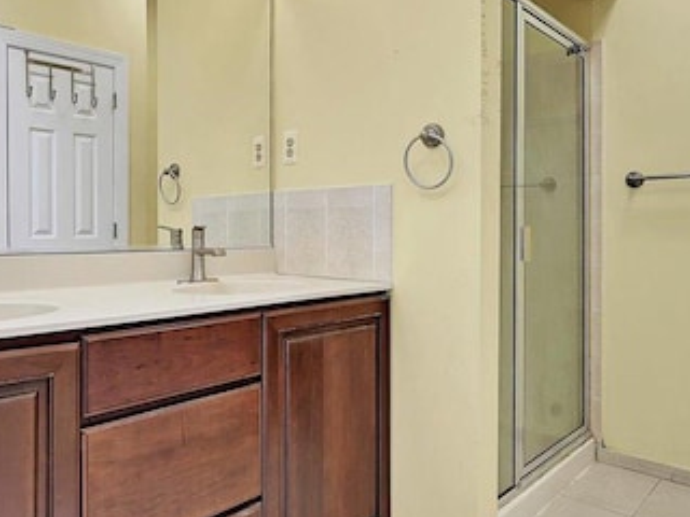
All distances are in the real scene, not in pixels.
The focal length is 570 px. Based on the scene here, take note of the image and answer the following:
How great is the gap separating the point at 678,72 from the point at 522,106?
0.78m

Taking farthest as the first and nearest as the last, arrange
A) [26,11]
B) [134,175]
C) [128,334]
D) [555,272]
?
[555,272], [134,175], [26,11], [128,334]

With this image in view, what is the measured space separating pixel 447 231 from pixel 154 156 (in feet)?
3.17

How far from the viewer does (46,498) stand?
988 millimetres

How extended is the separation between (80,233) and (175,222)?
338mm

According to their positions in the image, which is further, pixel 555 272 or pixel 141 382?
pixel 555 272

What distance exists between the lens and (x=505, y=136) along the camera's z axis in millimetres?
1913

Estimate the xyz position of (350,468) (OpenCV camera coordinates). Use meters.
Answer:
(0.01, 0.59, 1.65)

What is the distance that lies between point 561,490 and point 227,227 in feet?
5.44

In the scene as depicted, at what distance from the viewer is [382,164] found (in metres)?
1.77

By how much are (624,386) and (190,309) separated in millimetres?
2117

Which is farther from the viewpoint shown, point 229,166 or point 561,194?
point 561,194

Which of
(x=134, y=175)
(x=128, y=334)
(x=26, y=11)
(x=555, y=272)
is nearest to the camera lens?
(x=128, y=334)

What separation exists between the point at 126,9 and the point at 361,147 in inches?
34.0

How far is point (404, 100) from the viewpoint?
1706 mm

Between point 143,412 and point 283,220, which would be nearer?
point 143,412

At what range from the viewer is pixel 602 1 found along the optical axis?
2556 millimetres

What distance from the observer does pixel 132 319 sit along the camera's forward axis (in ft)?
3.56

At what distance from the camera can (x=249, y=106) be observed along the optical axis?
2.07 meters

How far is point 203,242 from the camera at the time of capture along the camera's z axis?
1916 millimetres

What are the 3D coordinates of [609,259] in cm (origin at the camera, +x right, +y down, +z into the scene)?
(114, 0, 262)

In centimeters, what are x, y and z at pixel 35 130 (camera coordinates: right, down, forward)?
(-87, -36, 151)

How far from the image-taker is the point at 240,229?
6.73ft
